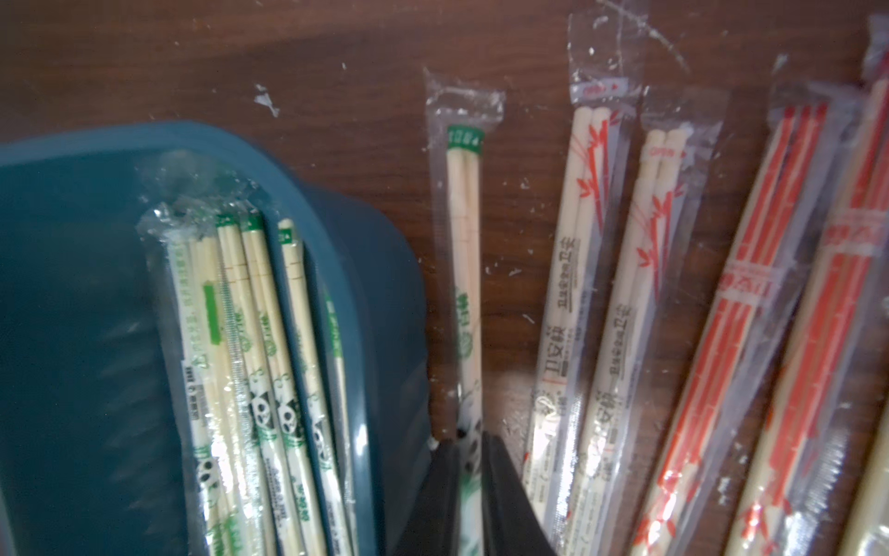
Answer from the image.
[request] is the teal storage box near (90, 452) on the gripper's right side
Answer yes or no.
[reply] No.
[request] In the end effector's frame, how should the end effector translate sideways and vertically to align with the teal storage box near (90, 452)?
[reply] It's 164mm left and 35mm down in the gripper's frame.
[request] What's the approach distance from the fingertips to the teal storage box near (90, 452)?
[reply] Estimated 28mm.
